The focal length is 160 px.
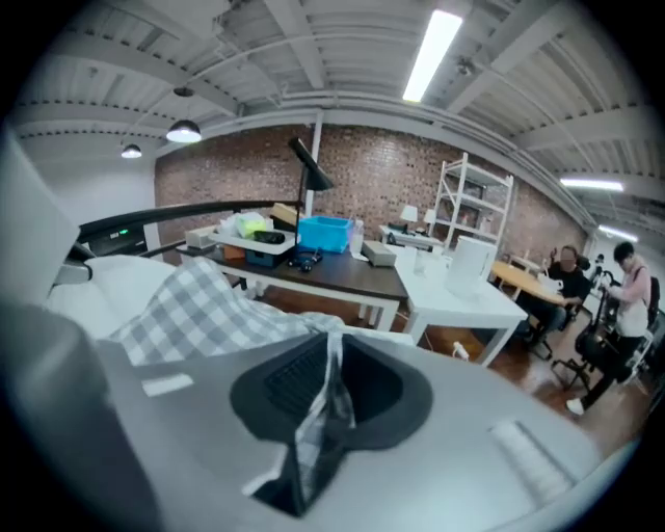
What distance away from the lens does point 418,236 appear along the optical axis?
6.400 ft

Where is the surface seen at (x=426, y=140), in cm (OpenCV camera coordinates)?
(152.8, -195.6, 201.3)

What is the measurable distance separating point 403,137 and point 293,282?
9.407 feet

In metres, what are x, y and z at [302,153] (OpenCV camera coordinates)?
(-0.116, -0.385, 0.505)

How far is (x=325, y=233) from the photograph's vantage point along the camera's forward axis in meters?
0.864

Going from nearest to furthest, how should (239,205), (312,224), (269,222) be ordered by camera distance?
(269,222) → (312,224) → (239,205)

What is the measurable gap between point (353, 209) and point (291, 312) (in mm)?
1930

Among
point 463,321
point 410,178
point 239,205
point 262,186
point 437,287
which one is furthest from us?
point 262,186

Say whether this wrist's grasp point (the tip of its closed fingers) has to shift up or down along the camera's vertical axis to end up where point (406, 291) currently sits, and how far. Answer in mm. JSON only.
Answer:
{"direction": "down", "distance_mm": 73}

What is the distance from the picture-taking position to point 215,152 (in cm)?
262.6

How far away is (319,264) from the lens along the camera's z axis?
2.325 feet

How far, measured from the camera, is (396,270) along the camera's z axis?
0.732 m

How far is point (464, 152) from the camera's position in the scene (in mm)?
1923

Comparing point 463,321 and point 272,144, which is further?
point 272,144

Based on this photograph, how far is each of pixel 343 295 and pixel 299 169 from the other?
2.692 metres

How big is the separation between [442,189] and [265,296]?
3001mm

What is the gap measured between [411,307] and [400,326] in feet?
3.863

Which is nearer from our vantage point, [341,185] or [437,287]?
[437,287]

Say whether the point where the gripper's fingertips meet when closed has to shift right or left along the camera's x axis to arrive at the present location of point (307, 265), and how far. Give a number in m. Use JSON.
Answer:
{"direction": "left", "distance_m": 0.105}

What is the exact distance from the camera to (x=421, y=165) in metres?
2.170

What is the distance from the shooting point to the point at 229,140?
8.233 feet

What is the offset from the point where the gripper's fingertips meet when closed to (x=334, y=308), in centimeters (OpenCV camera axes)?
(0.2, 47.1, 149.7)

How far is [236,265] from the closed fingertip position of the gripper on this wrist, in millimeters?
660

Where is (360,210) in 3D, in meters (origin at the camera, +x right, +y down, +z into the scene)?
(0.434, -0.817, 2.582)

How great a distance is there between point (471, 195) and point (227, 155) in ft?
16.019

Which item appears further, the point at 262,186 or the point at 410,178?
the point at 262,186

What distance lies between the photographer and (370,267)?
2.421 ft
